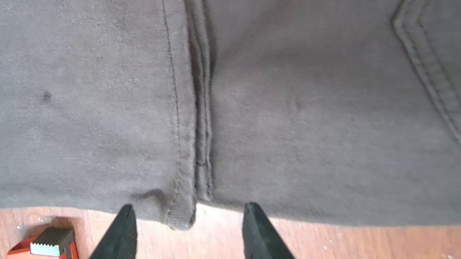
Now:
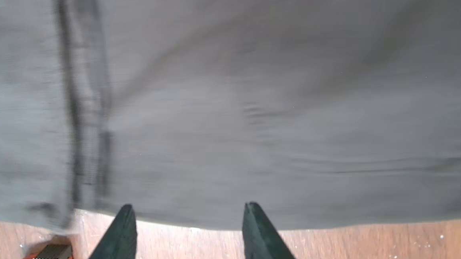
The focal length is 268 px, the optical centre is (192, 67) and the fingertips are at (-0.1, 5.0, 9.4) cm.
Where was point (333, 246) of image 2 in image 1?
[376, 242]
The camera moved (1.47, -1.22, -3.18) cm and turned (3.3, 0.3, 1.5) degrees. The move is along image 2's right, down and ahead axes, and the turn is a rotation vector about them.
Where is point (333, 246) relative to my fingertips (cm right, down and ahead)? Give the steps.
Match in image 1: (376, 242)
Lens distortion: small
With the camera's turn undone = (376, 242) rotated by (-3.3, -0.3, -1.5) degrees = (386, 259)
Parallax in x = 386 − 333 = 53 px
Pixels from centre = 386 − 192 = 194 px
Depth = (focal length × move right − pixels from centre × move ahead) / parallax = (268 × 1.47 − 194 × (-3.18)) / 53 = (393.96 − (-616.92)) / 53 = 1010.88 / 53 = 19.1 cm
Right of the camera ≈ 10.1 cm
Down from the camera ≈ 12.0 cm
From the fingertips = (right, down, depth) − fingertips = (10.1, 12.0, 19.1) − (-0.1, 5.0, 9.4) = (10.2, 7.0, 9.7) cm
Between the fingers? no
